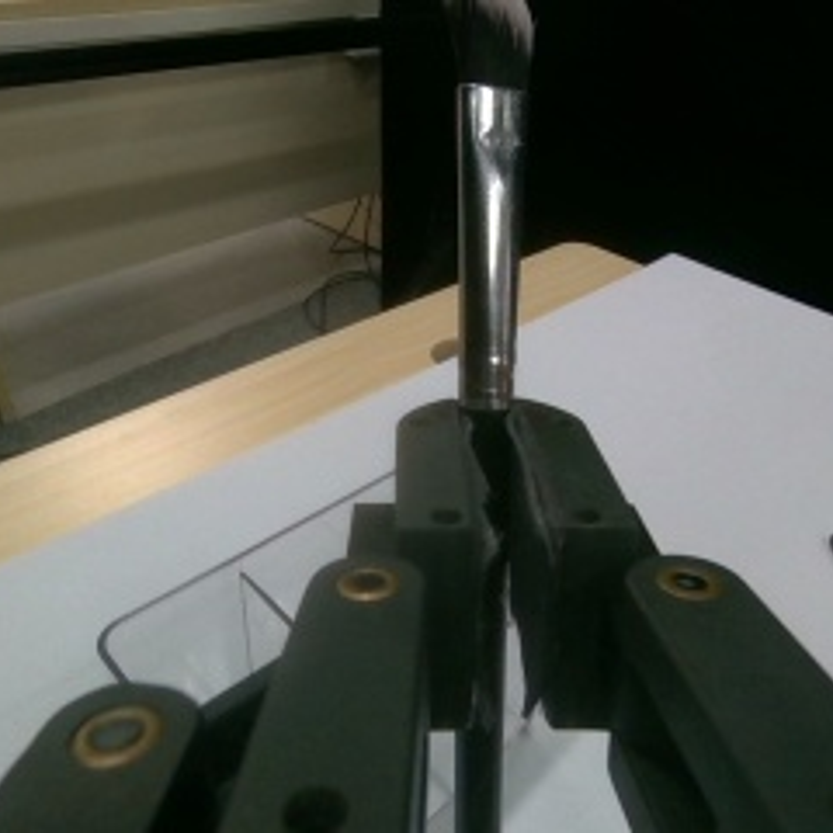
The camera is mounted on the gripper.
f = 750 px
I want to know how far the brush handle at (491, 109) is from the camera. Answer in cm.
8.6 cm.
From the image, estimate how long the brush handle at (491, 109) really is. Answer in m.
0.037 m.
